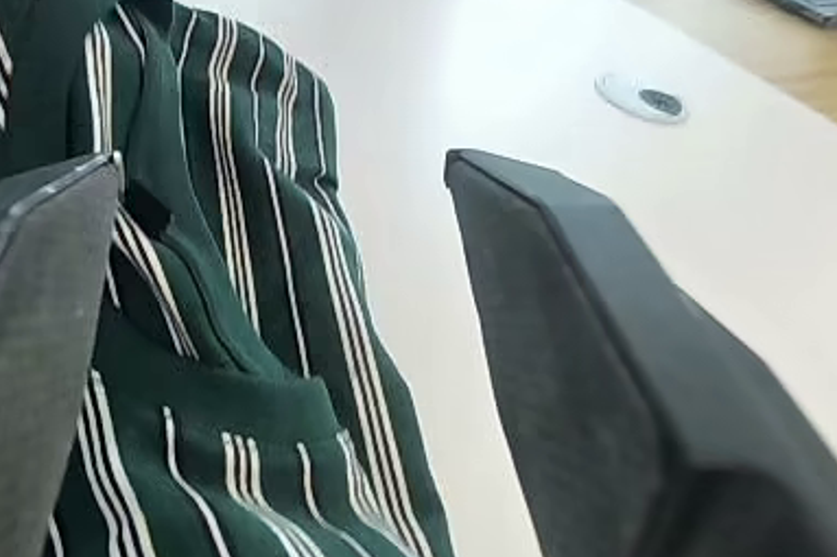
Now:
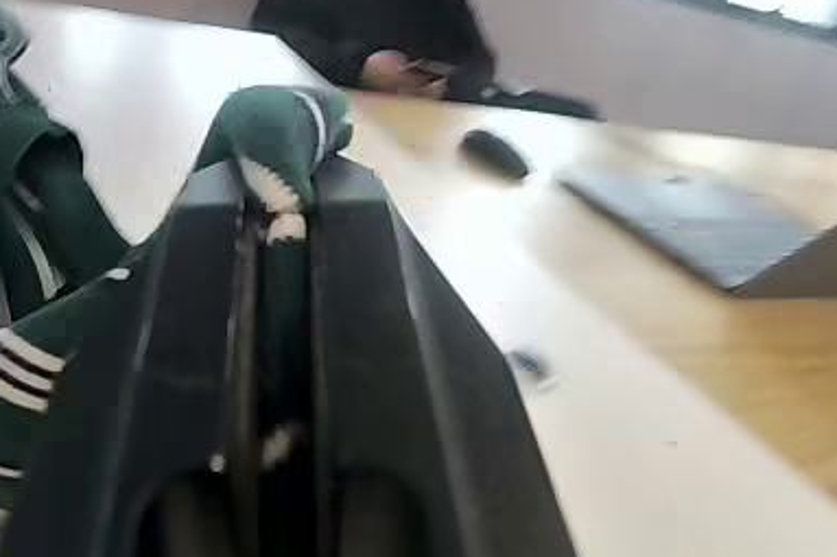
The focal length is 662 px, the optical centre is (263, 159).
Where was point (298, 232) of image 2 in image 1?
moved
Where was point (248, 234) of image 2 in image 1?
on the gripper
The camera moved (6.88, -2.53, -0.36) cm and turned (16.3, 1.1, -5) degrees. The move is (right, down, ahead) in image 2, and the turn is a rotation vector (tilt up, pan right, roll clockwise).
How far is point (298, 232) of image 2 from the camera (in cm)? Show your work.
Match in image 1: it moved, so can't triangulate
Estimated depth ≈ 7.4 cm
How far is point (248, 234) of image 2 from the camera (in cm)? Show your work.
Match in image 1: it moves with the camera, so can't triangulate
Estimated depth ≈ 7.2 cm
